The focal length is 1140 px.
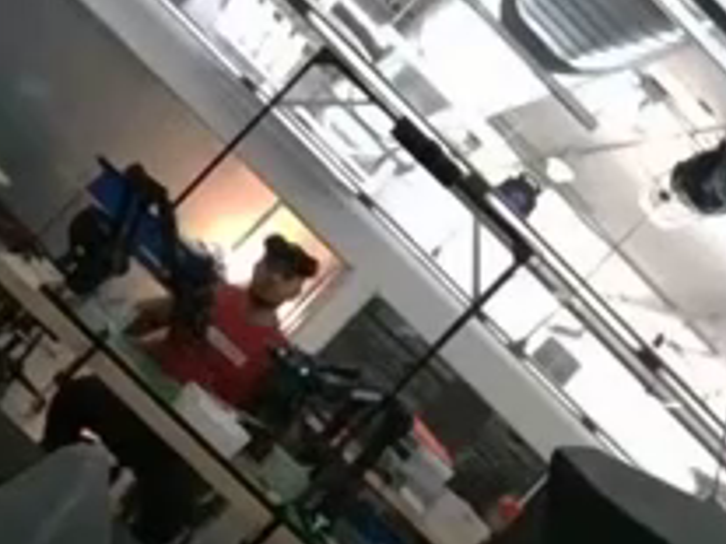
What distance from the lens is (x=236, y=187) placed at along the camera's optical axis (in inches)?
182.17

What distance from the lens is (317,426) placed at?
3.188 metres

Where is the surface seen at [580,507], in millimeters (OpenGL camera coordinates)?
(18, -20, -99)

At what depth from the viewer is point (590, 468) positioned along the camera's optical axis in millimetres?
100

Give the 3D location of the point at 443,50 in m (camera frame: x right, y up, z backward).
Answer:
(0.331, 0.957, -5.027)

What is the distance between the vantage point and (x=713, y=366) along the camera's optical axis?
16.835 feet

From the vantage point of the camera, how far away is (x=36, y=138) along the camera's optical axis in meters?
4.995

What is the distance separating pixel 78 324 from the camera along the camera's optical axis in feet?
8.597

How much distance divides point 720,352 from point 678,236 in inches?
22.47

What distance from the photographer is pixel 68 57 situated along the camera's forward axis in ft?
16.595

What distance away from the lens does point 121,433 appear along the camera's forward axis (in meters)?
2.961

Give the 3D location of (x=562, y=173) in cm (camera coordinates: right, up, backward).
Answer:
(85.3, 42.8, -512.1)

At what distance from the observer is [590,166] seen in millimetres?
5012

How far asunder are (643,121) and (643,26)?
107.7 cm
